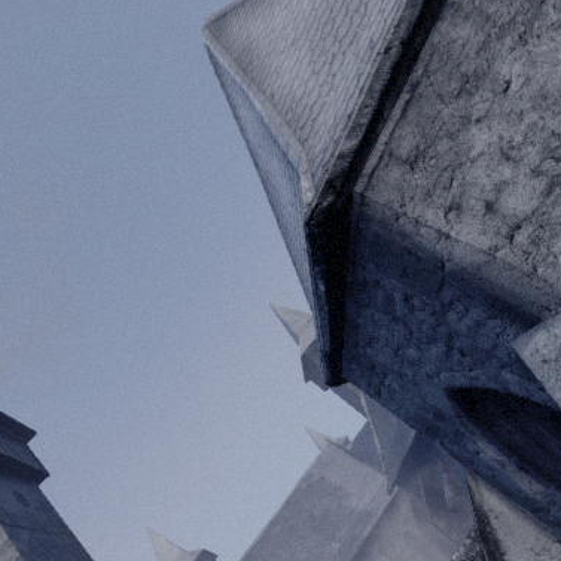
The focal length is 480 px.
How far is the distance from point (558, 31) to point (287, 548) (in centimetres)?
3819

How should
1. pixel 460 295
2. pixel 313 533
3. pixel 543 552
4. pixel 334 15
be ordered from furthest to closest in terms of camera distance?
pixel 313 533
pixel 543 552
pixel 334 15
pixel 460 295

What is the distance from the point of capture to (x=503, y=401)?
4124 millimetres

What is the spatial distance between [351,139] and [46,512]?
41.1 ft

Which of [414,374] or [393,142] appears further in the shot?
[414,374]

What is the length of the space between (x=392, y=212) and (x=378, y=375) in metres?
2.11

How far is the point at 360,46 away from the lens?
11.0 ft

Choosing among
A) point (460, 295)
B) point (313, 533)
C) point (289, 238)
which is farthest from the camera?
point (313, 533)

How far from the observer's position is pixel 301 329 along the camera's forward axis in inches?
1258

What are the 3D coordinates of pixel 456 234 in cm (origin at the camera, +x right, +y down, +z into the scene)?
(102, -28, 277)

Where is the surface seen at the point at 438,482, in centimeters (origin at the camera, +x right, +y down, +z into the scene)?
(665, 843, 2078)

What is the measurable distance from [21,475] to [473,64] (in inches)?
538

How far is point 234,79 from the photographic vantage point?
19.0 ft

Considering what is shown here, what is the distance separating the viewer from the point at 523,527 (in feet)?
14.5

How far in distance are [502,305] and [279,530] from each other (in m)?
38.2

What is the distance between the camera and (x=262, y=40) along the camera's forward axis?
518cm

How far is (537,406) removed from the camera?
13.4 feet

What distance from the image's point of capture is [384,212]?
300 cm

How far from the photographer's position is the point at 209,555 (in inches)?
1451

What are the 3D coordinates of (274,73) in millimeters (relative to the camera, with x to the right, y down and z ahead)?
(-58, -2099, 4672)

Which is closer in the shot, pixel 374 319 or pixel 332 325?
pixel 374 319

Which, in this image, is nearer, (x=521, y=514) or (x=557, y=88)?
(x=557, y=88)

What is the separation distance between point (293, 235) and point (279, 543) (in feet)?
118
